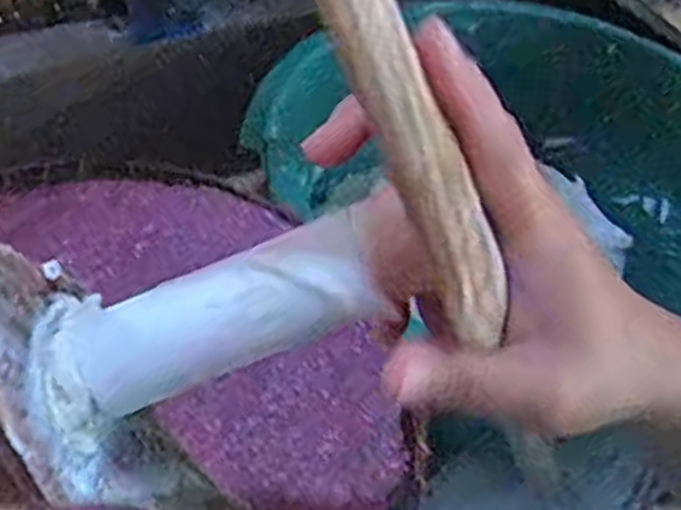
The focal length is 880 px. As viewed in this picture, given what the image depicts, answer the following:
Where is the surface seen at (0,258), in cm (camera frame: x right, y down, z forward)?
(-9.5, 0.1, 24.5)

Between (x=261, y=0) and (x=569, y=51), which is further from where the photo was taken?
(x=261, y=0)

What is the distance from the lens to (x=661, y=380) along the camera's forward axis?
0.914 feet

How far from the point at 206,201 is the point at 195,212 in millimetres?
12

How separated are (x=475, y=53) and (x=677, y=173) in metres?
0.222

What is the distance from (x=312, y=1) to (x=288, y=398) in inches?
21.64

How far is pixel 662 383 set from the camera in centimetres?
27.9

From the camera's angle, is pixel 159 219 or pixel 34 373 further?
pixel 159 219

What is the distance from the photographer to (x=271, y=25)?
3.125 feet

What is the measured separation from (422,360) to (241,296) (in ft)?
0.174

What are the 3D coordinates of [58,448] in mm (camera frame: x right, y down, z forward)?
(-79, 54, 251)

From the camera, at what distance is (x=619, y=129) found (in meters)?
0.823

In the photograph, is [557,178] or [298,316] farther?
[557,178]

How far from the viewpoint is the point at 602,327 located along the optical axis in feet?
0.866

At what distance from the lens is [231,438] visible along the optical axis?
1.617 feet

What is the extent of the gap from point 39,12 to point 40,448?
0.712 meters

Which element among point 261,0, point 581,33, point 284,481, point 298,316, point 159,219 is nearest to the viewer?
point 298,316

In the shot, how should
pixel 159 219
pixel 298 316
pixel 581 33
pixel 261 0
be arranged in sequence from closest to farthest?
pixel 298 316 < pixel 159 219 < pixel 581 33 < pixel 261 0

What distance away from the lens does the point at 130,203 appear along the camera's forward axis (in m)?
0.589

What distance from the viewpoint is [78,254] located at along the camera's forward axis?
570 millimetres

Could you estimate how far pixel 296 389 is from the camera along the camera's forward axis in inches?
20.07

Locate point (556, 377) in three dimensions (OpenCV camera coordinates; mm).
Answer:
(61, 34, 252)

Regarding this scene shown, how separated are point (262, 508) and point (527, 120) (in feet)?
1.760
